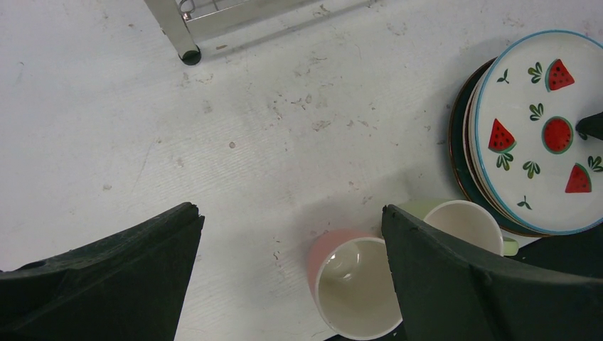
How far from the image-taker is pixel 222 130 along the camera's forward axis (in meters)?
0.34

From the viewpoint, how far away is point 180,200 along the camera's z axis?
12.90 inches

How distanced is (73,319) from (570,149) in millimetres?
432

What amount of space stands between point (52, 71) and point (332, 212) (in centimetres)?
33.2

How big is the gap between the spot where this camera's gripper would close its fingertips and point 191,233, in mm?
46

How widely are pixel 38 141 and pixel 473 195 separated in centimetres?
45.8

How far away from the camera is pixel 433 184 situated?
0.36 m

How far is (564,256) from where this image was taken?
0.38 meters

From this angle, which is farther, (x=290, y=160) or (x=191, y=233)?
(x=290, y=160)

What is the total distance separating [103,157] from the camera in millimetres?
320

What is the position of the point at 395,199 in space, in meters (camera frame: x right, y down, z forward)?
(0.111, 0.030, 0.356)

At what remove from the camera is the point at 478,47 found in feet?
1.24

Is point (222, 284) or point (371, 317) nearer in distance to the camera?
point (371, 317)

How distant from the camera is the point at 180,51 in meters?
0.31

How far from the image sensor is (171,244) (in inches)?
4.53

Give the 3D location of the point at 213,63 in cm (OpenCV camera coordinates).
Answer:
(-9.5, -12.2, 33.8)

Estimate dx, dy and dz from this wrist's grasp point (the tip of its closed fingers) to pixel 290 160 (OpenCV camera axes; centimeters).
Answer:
(-0.5, -3.2, 19.4)

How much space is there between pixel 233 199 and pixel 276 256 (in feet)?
0.26

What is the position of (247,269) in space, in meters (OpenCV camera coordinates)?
(-0.056, 0.103, 0.333)

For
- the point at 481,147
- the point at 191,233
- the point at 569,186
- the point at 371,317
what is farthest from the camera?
the point at 569,186

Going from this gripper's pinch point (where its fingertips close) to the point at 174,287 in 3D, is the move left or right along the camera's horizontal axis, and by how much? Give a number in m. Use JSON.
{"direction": "left", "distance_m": 0.043}

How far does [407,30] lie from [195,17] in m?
0.24

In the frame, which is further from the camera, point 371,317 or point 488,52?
point 488,52

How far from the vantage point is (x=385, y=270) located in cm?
28.0

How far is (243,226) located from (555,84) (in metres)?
0.37

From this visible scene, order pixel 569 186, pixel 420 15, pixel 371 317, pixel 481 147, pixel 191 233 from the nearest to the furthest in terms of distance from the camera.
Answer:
pixel 191 233 < pixel 371 317 < pixel 481 147 < pixel 569 186 < pixel 420 15

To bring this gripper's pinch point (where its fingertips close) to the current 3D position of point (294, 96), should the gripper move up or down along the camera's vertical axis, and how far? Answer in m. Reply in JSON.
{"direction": "up", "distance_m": 0.105}
